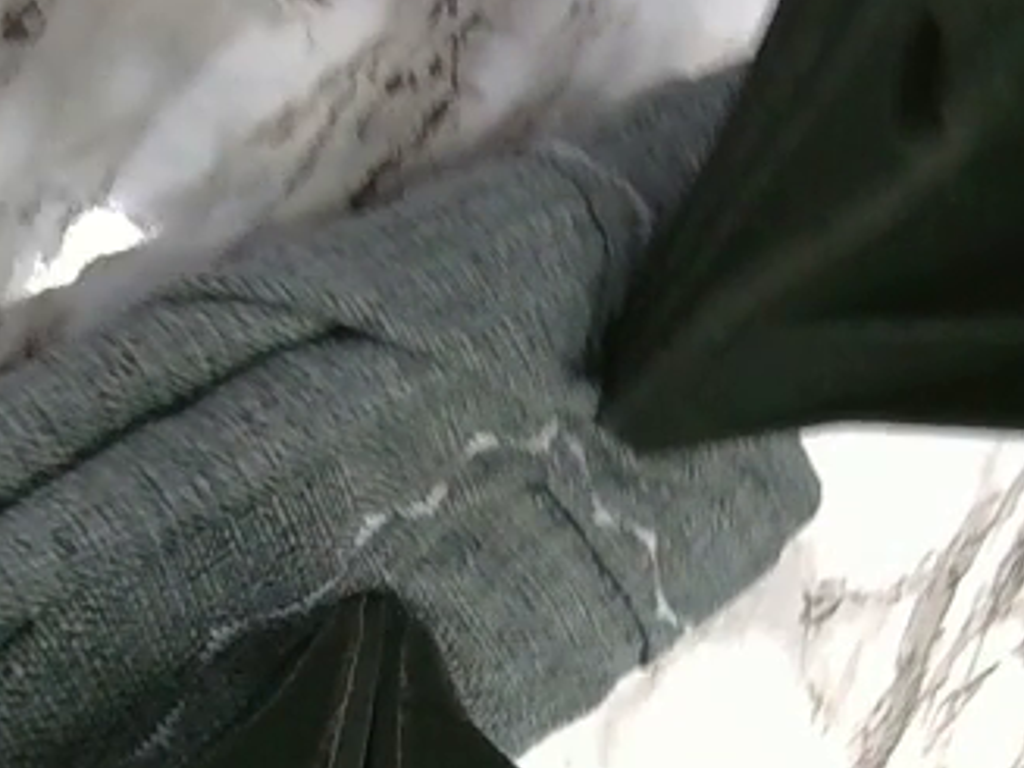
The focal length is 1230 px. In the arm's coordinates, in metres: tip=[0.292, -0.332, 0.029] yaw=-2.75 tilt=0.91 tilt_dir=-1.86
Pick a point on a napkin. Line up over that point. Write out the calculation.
Napkin: at (61, 540)
Spot straight below the gripper: (331, 619)
Error right in the picture ≈ -0.040 m
Error up in the picture ≈ 0.020 m
Picture right, in the arm's axes = (cos(yaw), sin(yaw)) = (cos(-2.75), sin(-2.75)) = (-0.924, -0.382)
Picture up, in the arm's axes = (-sin(yaw), cos(yaw)) = (0.382, -0.924)
Move = error right × picture right + error up × picture up = -0.040 × (-0.924, -0.382) + 0.020 × (0.382, -0.924) = (0.045, -0.003) m
New position = tip + move = (0.292, -0.332) + (0.045, -0.003) = (0.337, -0.335) m
Distance to move = √(0.045² + (-0.003)²) = 0.045 m
Lined up already (within 0.02 m)? 0.045 ≥ 0.02, so no
